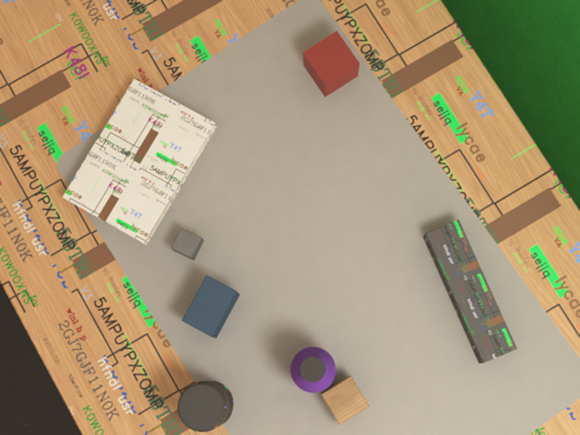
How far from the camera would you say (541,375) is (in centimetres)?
122.8

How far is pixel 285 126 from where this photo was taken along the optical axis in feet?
4.24

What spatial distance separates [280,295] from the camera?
49.42 inches

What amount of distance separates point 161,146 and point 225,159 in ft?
0.30

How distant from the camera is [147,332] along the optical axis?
1.25 meters

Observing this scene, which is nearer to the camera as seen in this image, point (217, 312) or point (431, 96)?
point (217, 312)

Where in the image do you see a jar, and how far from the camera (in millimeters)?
[205, 405], 1126 millimeters

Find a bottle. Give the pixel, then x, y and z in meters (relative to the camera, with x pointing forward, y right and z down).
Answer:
(312, 370), at (1.100, 0.027, 0.181)

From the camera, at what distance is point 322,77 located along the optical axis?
1.25 meters

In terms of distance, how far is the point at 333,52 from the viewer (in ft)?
4.11

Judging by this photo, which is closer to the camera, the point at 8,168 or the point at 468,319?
the point at 468,319

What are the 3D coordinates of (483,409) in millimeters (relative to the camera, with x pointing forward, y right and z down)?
(1223, 255, 253)

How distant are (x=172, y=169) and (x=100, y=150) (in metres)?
0.10

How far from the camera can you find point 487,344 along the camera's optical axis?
1.20m

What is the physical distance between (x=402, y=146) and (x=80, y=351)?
51.9 cm

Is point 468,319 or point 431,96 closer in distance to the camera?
point 468,319

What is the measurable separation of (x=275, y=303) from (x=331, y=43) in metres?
0.36

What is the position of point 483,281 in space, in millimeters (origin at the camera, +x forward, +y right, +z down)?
(1215, 254, 84)

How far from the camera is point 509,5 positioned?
1.45 meters
